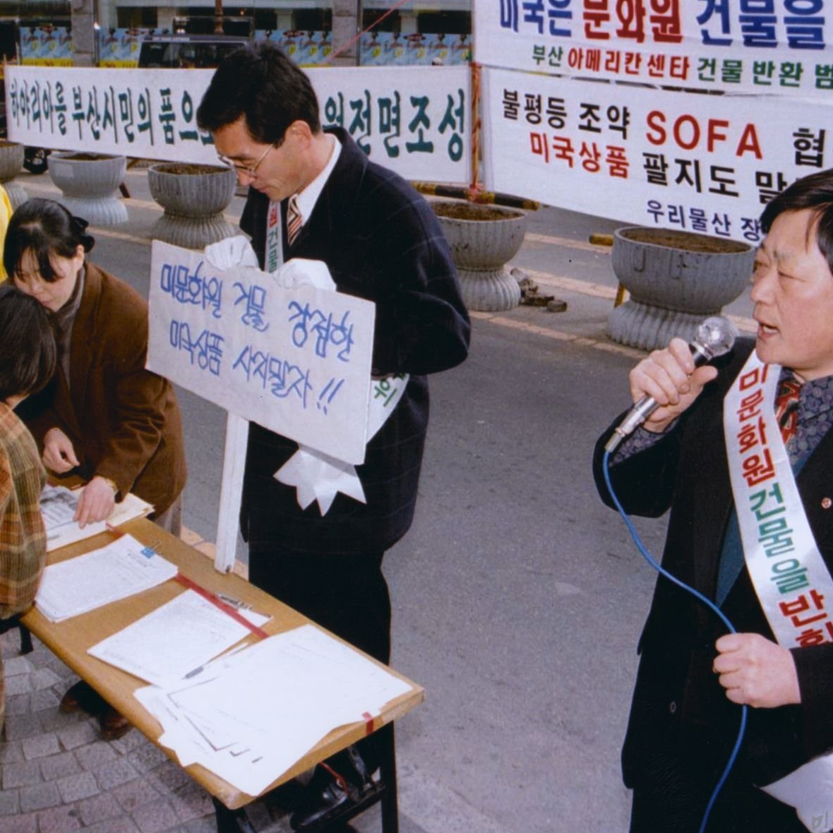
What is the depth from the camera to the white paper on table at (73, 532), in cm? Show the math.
Edge pixels: (46, 545), (153, 507)
Real size across the line of sight ≈ 35.0 cm
Size in pixels = √((153 − 46)² + (545 − 507)²) = 114 px
Focal length ≈ 980 px
Distance = focal length × real size ÷ size in pixels = 980 × 35.0 ÷ 114 = 300.9 cm
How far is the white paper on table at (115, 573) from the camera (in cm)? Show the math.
Edge pixels: (35, 608), (164, 558)
Real size across the line of sight ≈ 38.1 cm
Size in pixels = √((164 − 35)² + (608 − 558)²) = 138 px
Distance = focal length × real size ÷ size in pixels = 980 × 38.1 ÷ 138 = 270.6 cm
